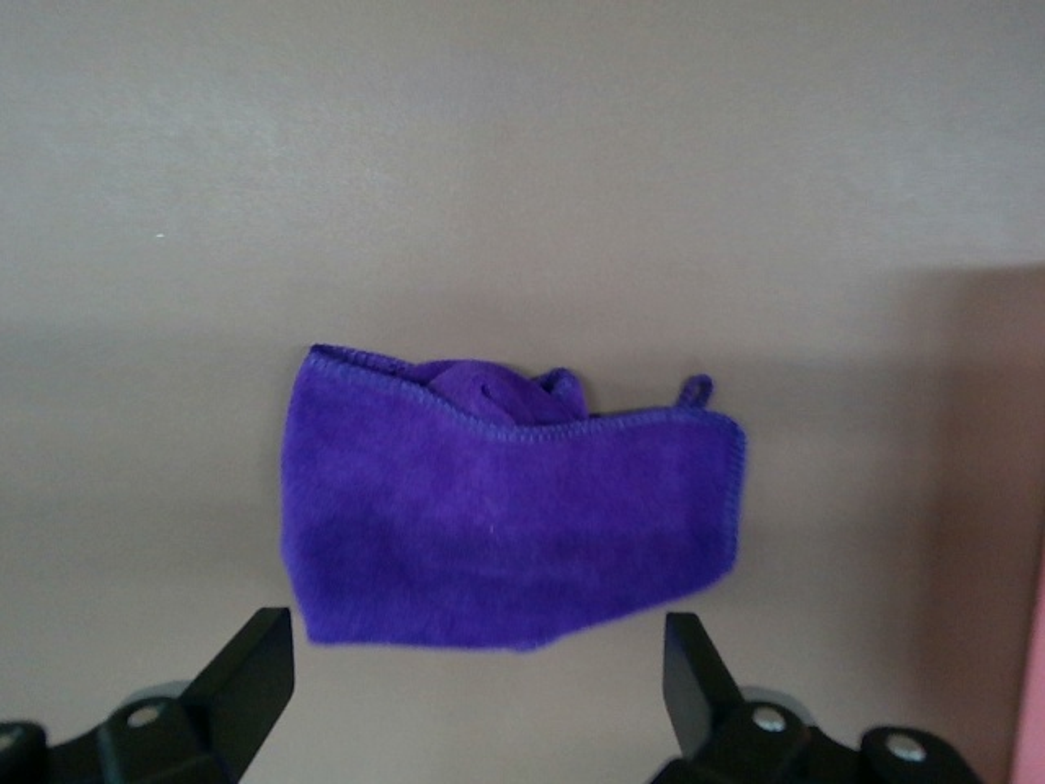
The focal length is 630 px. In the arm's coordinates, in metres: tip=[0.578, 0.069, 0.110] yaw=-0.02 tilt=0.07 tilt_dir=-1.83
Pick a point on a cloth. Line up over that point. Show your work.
Cloth: pixel (508, 508)
Spot straight below the gripper: (500, 506)
Offset right in the picture: about 0.003 m
Offset up in the picture: about -0.001 m
Picture right, in the arm's axes = (cos(yaw), sin(yaw)) = (cos(-0.02), sin(-0.02)) = (1.000, -0.020)
Picture up, in the arm's axes = (-sin(yaw), cos(yaw)) = (0.020, 1.000)
Move = offset right * picture right + offset up * picture up = 0.003 * (1.000, -0.020) + (-0.001) * (0.020, 1.000) = (0.003, -0.001) m
Goal = tip + move = (0.578, 0.069) + (0.003, -0.001) = (0.581, 0.068) m
Distance to move = sqrt(0.003^2 + (-0.001)^2) = 0.003 m
Already lined up (within 0.02 m)? 0.003 < 0.02, so yes
